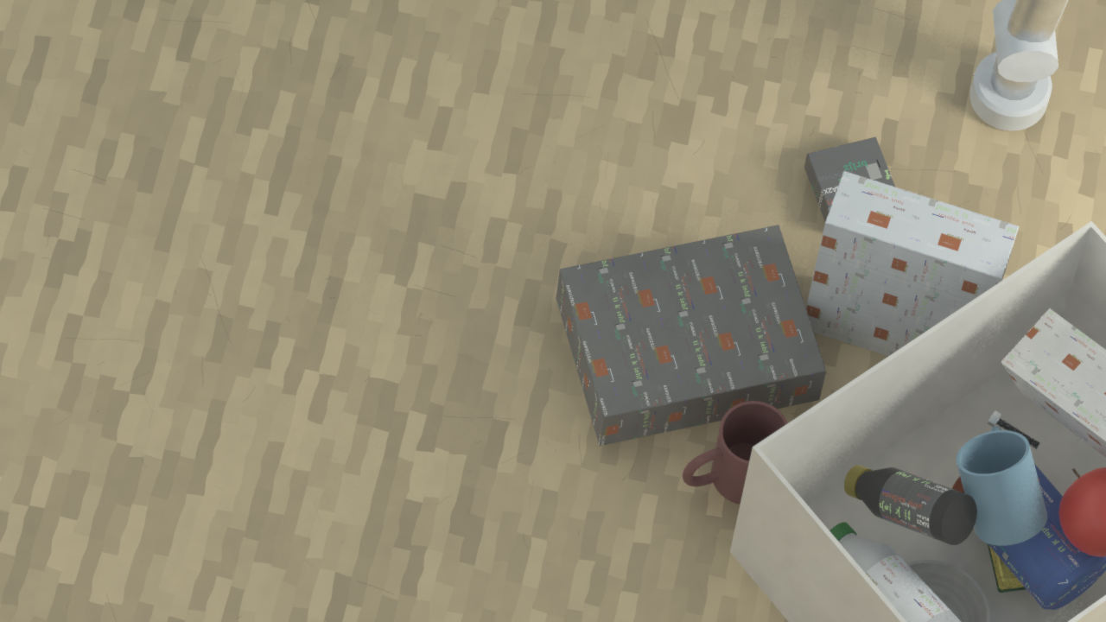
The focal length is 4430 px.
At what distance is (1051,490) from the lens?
4.080m

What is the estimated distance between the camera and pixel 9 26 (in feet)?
14.330

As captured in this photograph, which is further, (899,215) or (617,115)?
(617,115)

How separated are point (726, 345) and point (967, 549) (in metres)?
0.296

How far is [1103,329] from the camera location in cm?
416.7

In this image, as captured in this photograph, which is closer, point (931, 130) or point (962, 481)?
point (962, 481)

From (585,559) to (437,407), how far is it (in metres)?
0.209

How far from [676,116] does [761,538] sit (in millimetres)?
511

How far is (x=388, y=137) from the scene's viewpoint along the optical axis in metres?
4.332

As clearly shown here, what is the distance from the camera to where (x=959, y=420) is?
4217mm

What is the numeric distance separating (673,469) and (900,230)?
322 mm

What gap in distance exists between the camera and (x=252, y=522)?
13.542ft

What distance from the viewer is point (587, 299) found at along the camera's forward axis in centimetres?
419.0

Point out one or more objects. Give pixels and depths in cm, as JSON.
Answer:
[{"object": "mug", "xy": [1002, 486], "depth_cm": 397.4}]

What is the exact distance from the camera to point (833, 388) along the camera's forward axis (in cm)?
422.9

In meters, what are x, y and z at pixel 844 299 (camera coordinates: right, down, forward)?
(0.276, -0.011, 4.182)

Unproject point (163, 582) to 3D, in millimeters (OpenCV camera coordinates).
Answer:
(-360, 251, 4093)
